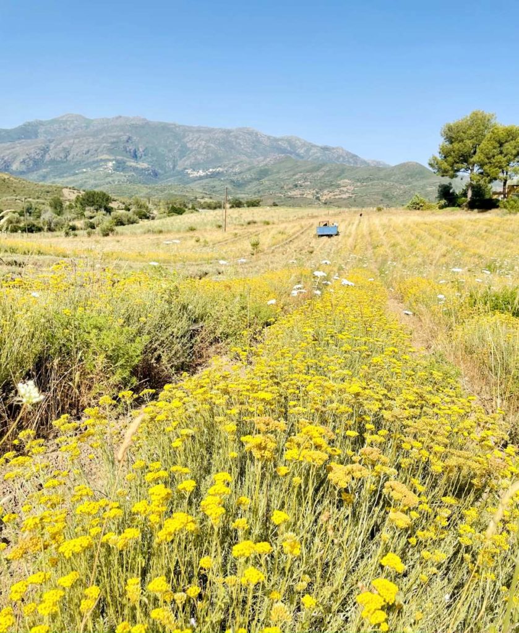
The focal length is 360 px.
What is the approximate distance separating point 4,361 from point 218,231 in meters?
35.1

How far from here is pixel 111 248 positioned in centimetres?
2330

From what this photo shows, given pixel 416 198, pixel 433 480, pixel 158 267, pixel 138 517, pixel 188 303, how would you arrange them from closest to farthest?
pixel 138 517 < pixel 433 480 < pixel 188 303 < pixel 158 267 < pixel 416 198

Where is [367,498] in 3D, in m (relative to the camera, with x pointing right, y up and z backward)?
(0.63, -1.06, -2.06)

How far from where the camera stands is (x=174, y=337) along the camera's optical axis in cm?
552

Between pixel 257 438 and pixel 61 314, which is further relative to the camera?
pixel 61 314

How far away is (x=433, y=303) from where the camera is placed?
852 centimetres

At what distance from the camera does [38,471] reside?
2.37m

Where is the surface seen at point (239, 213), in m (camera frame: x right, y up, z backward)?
(-2.87, 14.91, -51.47)

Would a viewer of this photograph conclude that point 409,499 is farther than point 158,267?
No

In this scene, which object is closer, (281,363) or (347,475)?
(347,475)

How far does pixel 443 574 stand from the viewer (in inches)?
83.8

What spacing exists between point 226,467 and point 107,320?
2.89m

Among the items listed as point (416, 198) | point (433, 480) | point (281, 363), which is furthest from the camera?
point (416, 198)

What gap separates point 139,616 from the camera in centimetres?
139

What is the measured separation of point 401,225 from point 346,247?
34.2ft

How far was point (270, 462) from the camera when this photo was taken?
2287 millimetres

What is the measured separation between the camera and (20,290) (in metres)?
4.77

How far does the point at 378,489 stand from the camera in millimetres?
2389

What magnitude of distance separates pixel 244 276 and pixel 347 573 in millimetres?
10743

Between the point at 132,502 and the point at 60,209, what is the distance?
223 feet

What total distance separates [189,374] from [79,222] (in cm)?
4660

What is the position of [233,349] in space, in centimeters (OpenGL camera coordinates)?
(-33, -42, -454)
